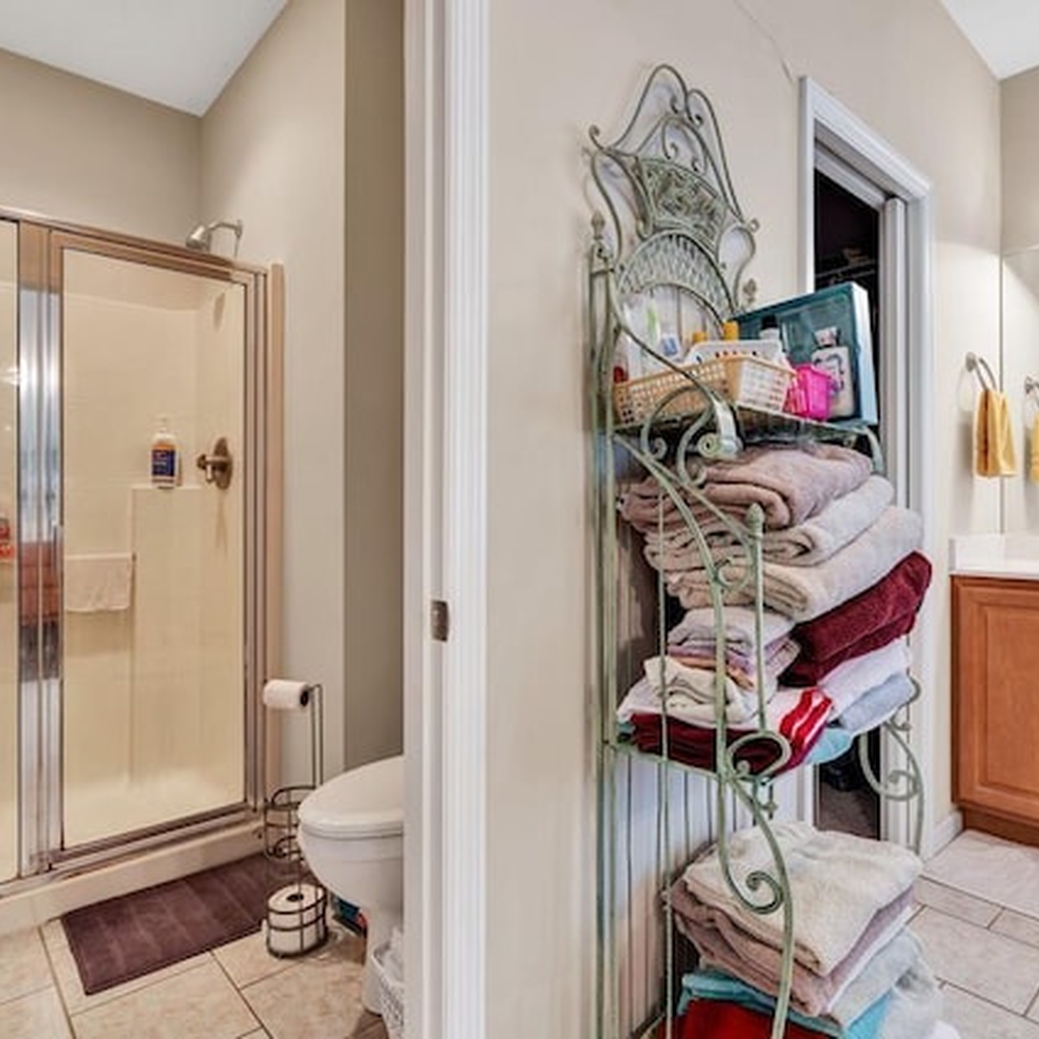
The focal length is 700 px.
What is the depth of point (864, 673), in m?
1.188
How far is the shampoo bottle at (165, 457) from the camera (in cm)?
258.0
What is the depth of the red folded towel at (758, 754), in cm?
102.4
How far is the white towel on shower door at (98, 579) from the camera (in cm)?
246.8
